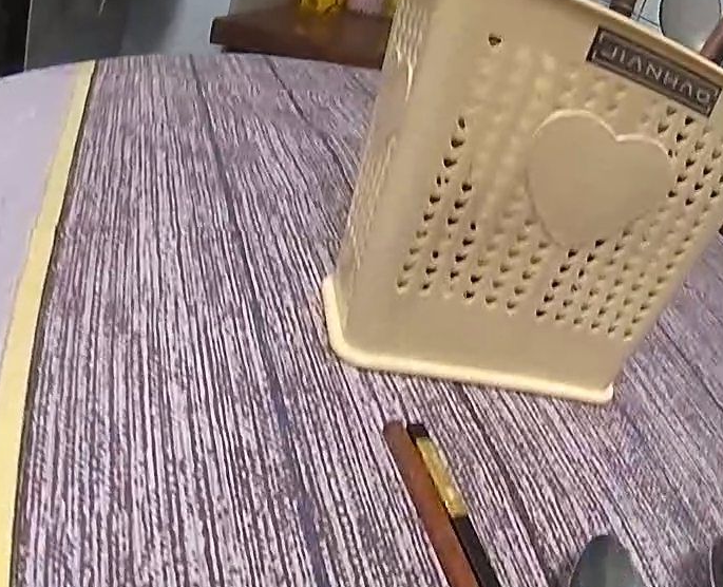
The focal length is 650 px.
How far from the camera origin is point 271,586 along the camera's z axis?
156 millimetres

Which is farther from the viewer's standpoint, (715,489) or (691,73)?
(715,489)

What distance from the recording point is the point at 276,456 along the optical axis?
0.195 metres

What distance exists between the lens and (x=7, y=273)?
237 millimetres

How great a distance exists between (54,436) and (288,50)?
71.4 cm

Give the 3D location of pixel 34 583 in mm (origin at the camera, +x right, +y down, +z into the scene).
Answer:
(-83, 70, 136)

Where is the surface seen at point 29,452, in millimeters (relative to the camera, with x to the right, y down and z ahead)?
(-98, 43, 170)

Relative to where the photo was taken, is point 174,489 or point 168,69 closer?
point 174,489

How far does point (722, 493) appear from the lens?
0.809 feet

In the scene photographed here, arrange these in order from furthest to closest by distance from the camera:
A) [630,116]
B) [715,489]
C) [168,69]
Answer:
[168,69] > [715,489] > [630,116]

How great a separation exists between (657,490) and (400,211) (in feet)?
0.490

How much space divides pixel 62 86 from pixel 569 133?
0.385 metres

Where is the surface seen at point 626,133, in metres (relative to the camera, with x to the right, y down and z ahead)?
(0.086, -0.056, 0.198)

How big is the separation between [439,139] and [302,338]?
96 millimetres

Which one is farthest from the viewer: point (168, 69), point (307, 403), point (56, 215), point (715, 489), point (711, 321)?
point (168, 69)

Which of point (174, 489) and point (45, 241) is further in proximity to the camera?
point (45, 241)

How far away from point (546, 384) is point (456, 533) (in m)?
0.100

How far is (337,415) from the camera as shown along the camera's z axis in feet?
0.716

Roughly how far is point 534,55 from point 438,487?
5.37 inches

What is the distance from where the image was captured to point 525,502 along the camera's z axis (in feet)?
0.681

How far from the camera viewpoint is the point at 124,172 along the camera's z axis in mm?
333

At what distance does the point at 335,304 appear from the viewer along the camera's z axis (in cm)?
26.7

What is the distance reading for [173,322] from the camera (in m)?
0.236
